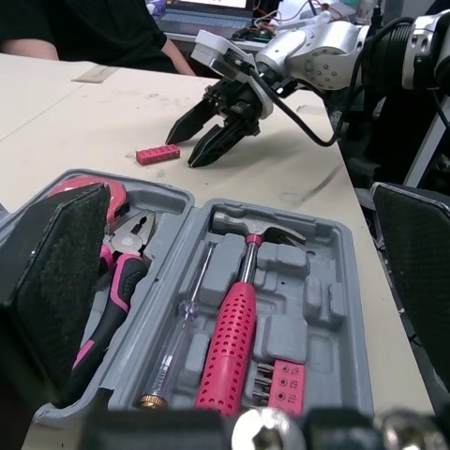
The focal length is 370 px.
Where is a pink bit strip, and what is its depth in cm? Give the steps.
Pixel: (284, 383)
Opposite edges: (271, 384), (304, 390)
Size in the image = √((304 − 271)² + (390 − 384)²) = 34 px
Physical size ≈ 1.6 cm
Distance = focal length × physical size ÷ size in the image = 370 × 1.6 ÷ 34 = 17.4 cm
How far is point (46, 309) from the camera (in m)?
0.063
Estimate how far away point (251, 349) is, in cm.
20.3
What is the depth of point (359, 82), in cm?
36.1
